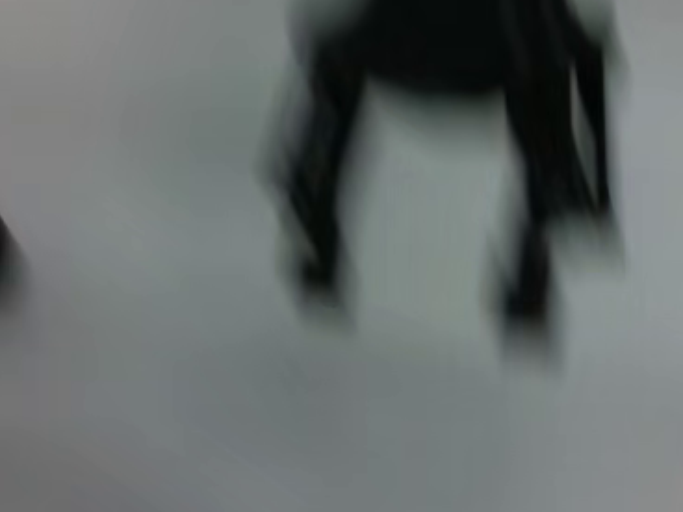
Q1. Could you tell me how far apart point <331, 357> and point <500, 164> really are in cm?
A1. 12 cm.

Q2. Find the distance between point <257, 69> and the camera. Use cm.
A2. 50 cm.

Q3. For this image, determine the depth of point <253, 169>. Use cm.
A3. 46 cm.

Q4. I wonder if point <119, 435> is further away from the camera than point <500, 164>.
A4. No.

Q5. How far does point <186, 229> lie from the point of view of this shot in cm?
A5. 44 cm.

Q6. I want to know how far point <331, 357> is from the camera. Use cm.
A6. 40 cm.

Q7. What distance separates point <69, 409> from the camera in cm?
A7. 39 cm.

